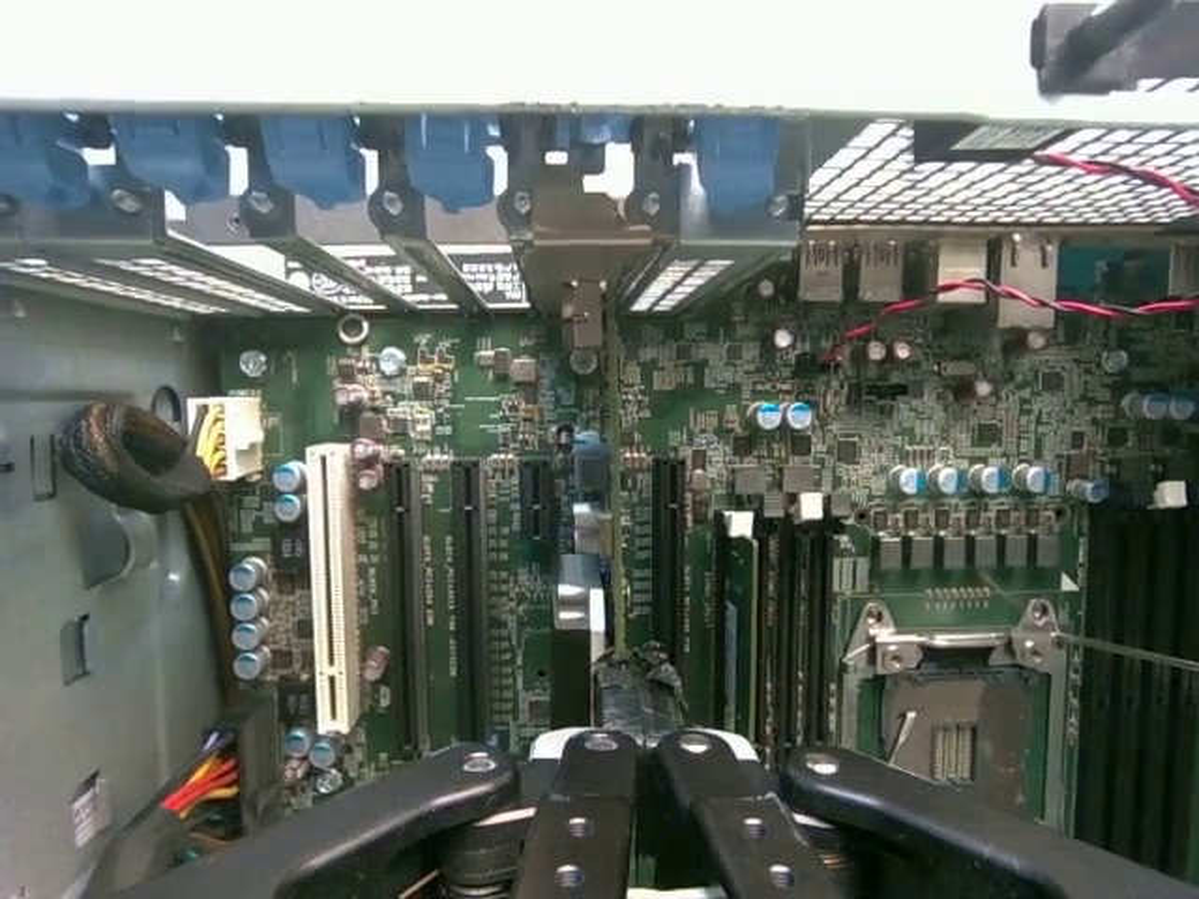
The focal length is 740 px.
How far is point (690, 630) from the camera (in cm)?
23.3
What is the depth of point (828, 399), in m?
0.230
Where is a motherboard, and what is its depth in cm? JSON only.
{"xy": [821, 529], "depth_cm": 22.7}
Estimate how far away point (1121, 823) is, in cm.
24.3
